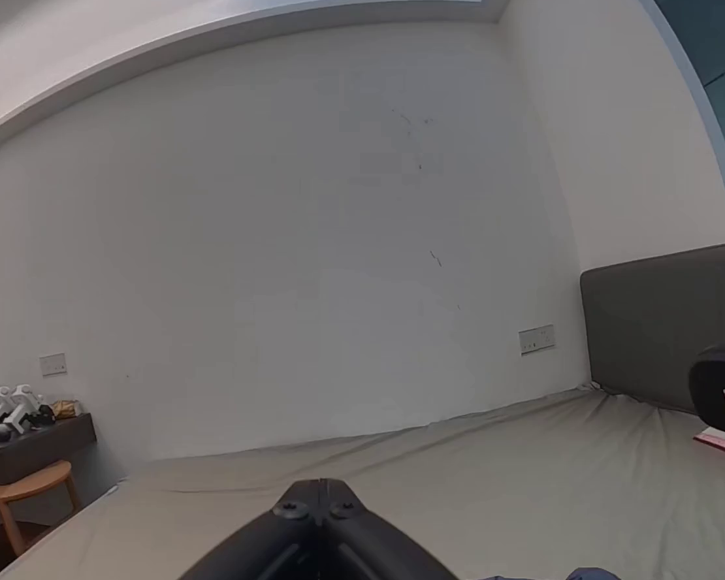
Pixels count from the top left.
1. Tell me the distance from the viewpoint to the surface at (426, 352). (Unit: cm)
Around 143.9 centimeters
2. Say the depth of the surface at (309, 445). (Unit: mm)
Around 1343 millimeters
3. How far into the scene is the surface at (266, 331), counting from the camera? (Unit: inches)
Around 55.2 inches
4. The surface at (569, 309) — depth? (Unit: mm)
Around 1494 millimeters
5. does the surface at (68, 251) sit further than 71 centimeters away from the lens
Yes
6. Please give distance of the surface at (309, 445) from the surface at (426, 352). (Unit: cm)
Around 58.8 centimeters
